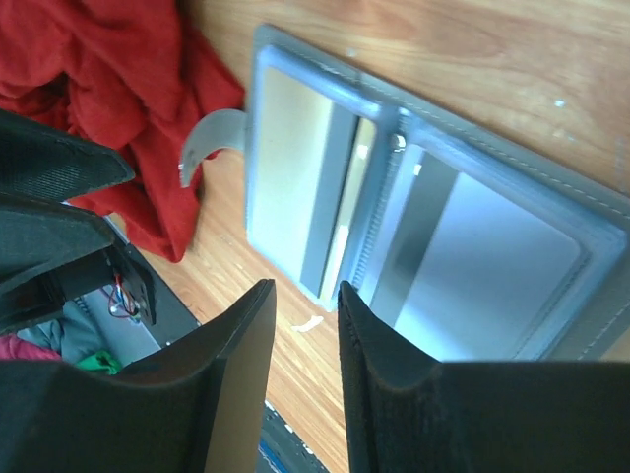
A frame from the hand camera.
- The surface at (604, 349) and the surface at (345, 438): how much farther off is the second one?
- Approx. 5.3 in
- Is the gap between the camera and the surface at (138, 310) smaller than 9 in?
- No
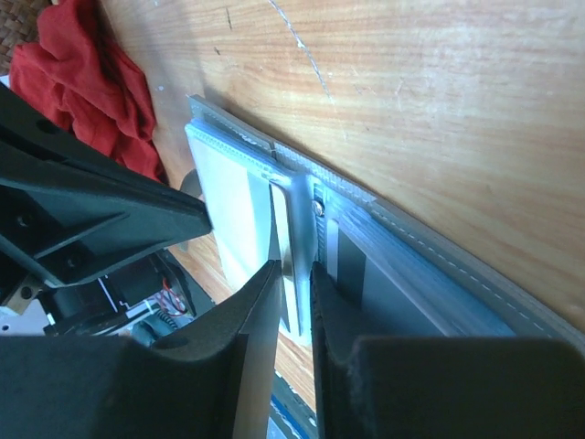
- The surface at (396, 110) and the surface at (88, 329): how much farther off is the second one?
- Approx. 14.9 in
- Is the gap between the camera and the surface at (268, 112) smaller than 10 in?
- Yes
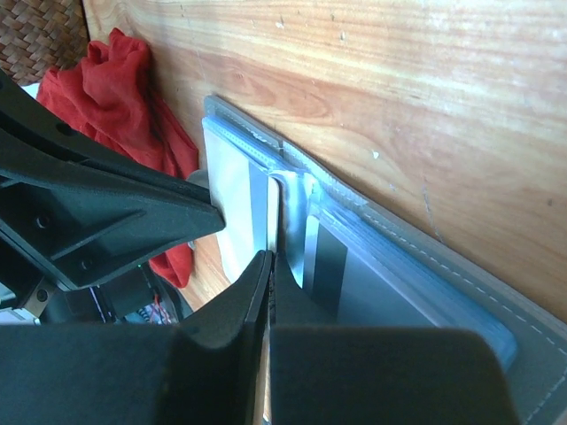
- The surface at (301, 274) and the surface at (153, 88): how much farther off is the second one?
- Approx. 4.0 in
- Is the gap between the camera and the surface at (178, 189) smaller than 4 in?
- No
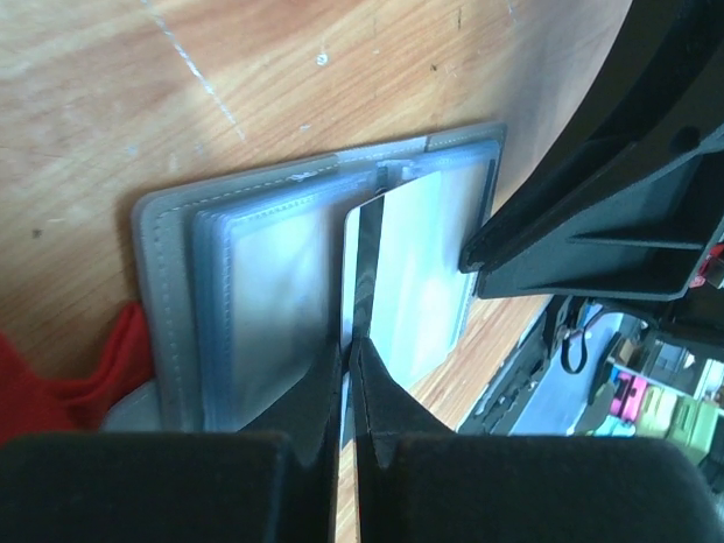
- The surface at (134, 345) and the surface at (543, 383): how much farther off is the second one?
- Approx. 15.9 in
- Is the gap between the camera and the surface at (75, 286) smaller than 1 in?
- No
